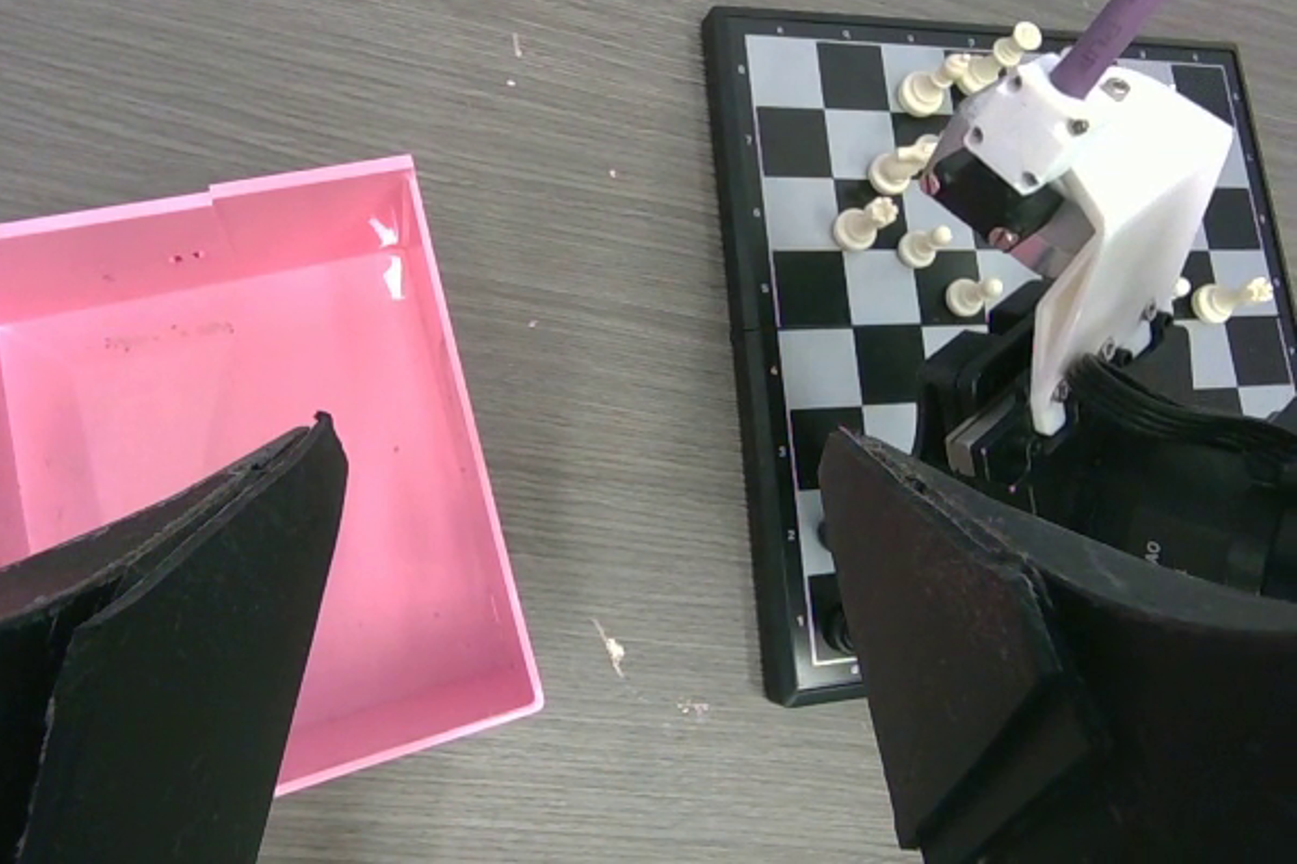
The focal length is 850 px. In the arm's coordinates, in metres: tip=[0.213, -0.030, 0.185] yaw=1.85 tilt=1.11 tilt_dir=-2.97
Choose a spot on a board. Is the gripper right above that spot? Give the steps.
Board: at (836, 328)
Where the gripper would land: (494, 501)
Gap right in the picture ≈ 0.133 m
Gap up in the picture ≈ 0.069 m
Picture right, in the arm's axes = (cos(yaw), sin(yaw)) = (cos(1.85), sin(1.85)) = (-0.276, 0.961)
Picture up, in the arm's axes = (-sin(yaw), cos(yaw)) = (-0.961, -0.276)
Move = gap right · picture right + gap up · picture up = 0.133 · (-0.276, 0.961) + 0.069 · (-0.961, -0.276) = (-0.103, 0.109) m
Target = tip + move = (0.213, -0.030) + (-0.103, 0.109) = (0.110, 0.079) m
Length of the move = √((-0.103)² + 0.109²) = 0.150 m
Lined up (within 0.02 m)? 0.150 ≥ 0.02, so no
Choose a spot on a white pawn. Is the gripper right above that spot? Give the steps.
White pawn: at (856, 226)
Where the gripper would land: (494, 501)
Gap right in the picture ≈ 0.140 m
Gap up in the picture ≈ 0.110 m
Picture right, in the arm's axes = (cos(yaw), sin(yaw)) = (cos(1.85), sin(1.85)) = (-0.276, 0.961)
Picture up, in the arm's axes = (-sin(yaw), cos(yaw)) = (-0.961, -0.276)
Move = gap right · picture right + gap up · picture up = 0.140 · (-0.276, 0.961) + 0.110 · (-0.961, -0.276) = (-0.144, 0.104) m
Target = tip + move = (0.213, -0.030) + (-0.144, 0.104) = (0.069, 0.074) m
Length of the move = √((-0.144)² + 0.104²) = 0.178 m
Lined up (within 0.02 m)? 0.178 ≥ 0.02, so no
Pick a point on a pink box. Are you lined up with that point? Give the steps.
Pink box: at (111, 354)
Where the gripper would land: (494, 501)
Gap right in the picture ≈ -0.136 m
Gap up in the picture ≈ 0.049 m
Picture right, in the arm's axes = (cos(yaw), sin(yaw)) = (cos(1.85), sin(1.85)) = (-0.276, 0.961)
Picture up, in the arm's axes = (-sin(yaw), cos(yaw)) = (-0.961, -0.276)
Move = gap right · picture right + gap up · picture up = -0.136 · (-0.276, 0.961) + 0.049 · (-0.961, -0.276) = (-0.010, -0.144) m
Target = tip + move = (0.213, -0.030) + (-0.010, -0.144) = (0.203, -0.174) m
Length of the move = √((-0.010)² + (-0.144)²) = 0.144 m
Lined up (within 0.02 m)? 0.144 ≥ 0.02, so no
